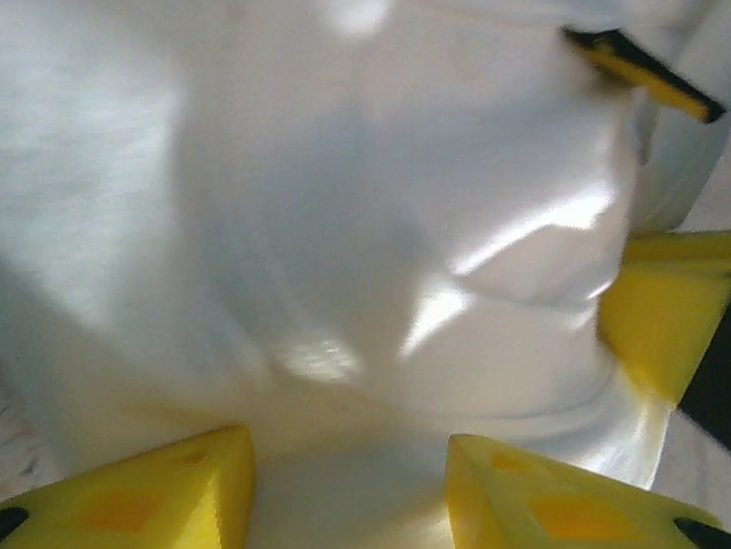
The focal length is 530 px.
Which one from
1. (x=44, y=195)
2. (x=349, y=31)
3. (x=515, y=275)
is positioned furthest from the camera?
(x=515, y=275)

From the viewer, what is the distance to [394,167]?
15.2 centimetres

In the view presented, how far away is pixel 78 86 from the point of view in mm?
103

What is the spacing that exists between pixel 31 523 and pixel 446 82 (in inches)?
6.10

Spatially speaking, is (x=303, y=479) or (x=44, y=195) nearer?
(x=44, y=195)

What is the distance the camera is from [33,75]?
0.098m

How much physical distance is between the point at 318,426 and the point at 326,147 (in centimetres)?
7.2

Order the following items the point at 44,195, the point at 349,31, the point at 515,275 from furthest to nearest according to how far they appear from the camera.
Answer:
1. the point at 515,275
2. the point at 349,31
3. the point at 44,195

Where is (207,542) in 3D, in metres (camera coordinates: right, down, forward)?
(-0.021, 0.035, 0.069)

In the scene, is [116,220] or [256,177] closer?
[116,220]

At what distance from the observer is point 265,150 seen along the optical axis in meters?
0.129

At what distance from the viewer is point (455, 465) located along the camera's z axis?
8.9cm

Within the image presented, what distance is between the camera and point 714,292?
0.124m

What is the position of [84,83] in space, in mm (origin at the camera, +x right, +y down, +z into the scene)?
(-57, -39, 104)

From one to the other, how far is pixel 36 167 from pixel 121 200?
0.017 meters

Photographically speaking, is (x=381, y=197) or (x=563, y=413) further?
(x=563, y=413)

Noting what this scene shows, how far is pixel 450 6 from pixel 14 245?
14.4cm

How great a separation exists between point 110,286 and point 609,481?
9.5 cm

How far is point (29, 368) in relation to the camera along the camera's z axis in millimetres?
99

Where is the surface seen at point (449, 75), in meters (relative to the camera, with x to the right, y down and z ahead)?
(0.026, -0.063, 0.169)

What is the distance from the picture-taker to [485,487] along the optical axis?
0.073m

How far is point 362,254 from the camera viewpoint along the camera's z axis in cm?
14.4

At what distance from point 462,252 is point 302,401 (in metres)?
0.066
